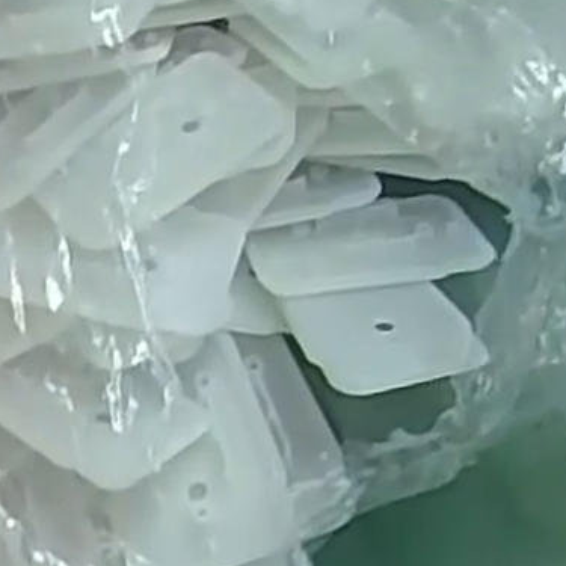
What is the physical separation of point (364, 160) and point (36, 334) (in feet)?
0.36

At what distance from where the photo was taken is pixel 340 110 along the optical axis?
1.165 feet

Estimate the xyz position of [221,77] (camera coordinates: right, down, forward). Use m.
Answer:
(-0.018, -0.060, 0.344)

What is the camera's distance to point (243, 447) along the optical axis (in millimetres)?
324

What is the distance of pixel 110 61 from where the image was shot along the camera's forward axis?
337 mm

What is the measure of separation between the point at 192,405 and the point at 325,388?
3.7 cm

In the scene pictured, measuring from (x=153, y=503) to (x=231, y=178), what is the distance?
0.289ft

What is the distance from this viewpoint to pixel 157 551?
11.98 inches

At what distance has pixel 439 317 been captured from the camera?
32.2 cm

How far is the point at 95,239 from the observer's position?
1.044 feet

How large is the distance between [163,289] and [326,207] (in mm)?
60

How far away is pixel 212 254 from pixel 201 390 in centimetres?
3.7

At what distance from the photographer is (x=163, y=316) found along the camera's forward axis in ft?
1.02

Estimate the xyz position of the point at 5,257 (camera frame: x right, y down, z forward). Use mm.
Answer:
(-73, -7, 314)

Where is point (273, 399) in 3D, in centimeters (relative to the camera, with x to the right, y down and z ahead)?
(-0.3, 3.2, 33.9)

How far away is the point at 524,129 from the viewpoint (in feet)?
0.94

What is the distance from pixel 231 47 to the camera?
0.35m

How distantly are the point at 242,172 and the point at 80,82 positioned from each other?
0.06 m
